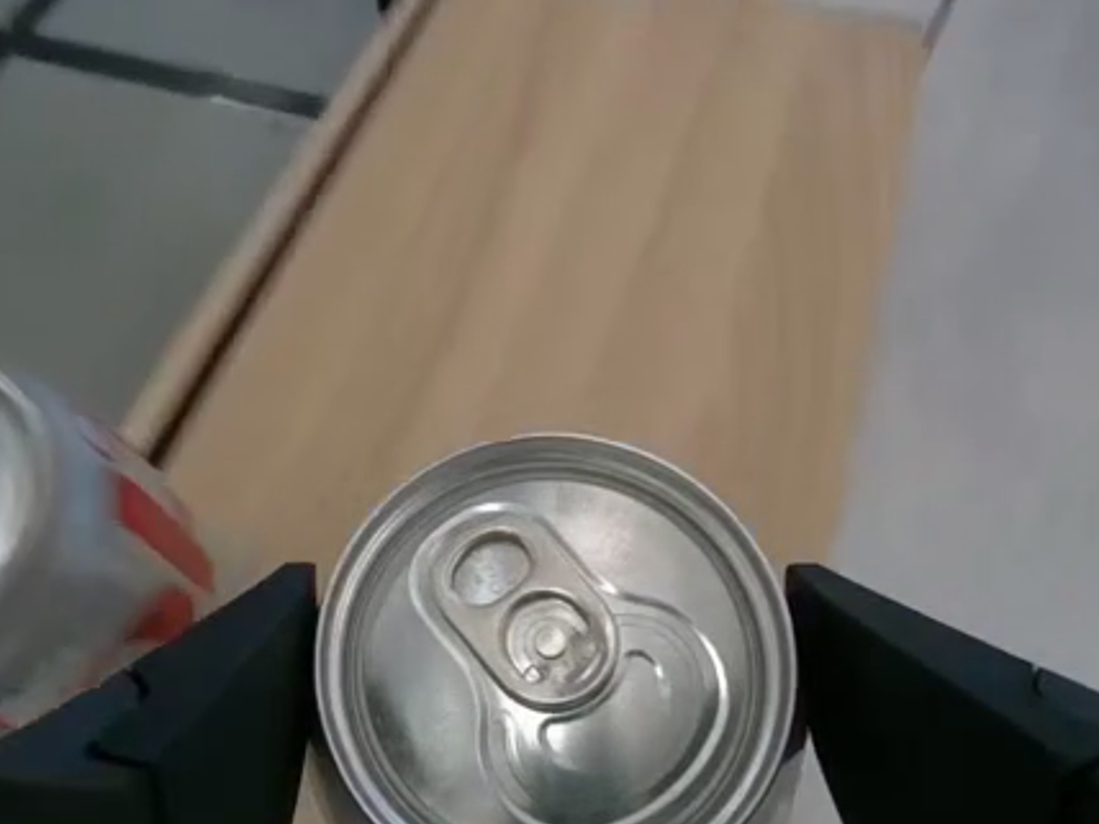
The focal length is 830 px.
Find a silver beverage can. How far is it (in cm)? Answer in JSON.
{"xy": [558, 750], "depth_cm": 9.3}
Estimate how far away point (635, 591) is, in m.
0.100
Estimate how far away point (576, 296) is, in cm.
28.5
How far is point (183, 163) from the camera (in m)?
1.556
